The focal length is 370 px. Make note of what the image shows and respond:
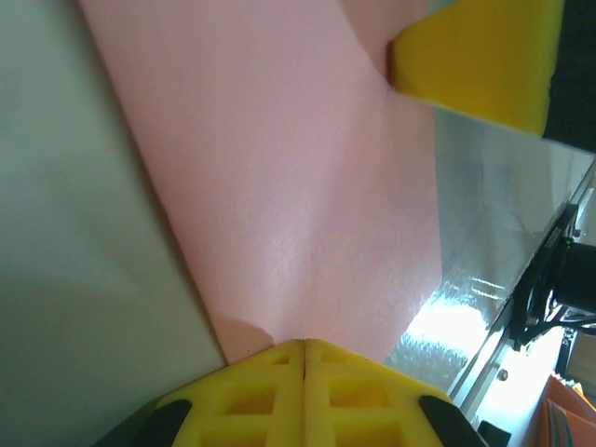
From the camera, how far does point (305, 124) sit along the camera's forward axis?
80 mm

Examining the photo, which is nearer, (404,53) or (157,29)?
(157,29)

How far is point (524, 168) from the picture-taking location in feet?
0.758

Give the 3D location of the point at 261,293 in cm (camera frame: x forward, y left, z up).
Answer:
(8.1, 0.8, -1.6)

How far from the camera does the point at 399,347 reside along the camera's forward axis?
0.144 meters

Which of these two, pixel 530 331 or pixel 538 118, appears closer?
pixel 538 118

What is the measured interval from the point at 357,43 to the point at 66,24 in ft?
0.205

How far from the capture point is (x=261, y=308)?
0.082m

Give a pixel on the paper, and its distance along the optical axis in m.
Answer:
[280,168], 0.078 m

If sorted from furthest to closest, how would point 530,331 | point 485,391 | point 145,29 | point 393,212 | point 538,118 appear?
point 530,331 > point 485,391 > point 393,212 > point 538,118 > point 145,29

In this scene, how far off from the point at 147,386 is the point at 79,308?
21 mm

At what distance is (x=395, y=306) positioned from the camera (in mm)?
133

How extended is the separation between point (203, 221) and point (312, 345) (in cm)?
4.0

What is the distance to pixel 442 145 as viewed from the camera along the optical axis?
13.4 centimetres

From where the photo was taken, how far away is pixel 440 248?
153 mm

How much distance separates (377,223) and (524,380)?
1.391ft

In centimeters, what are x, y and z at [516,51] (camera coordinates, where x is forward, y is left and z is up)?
(7.5, -4.5, 3.5)

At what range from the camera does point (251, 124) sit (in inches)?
2.75
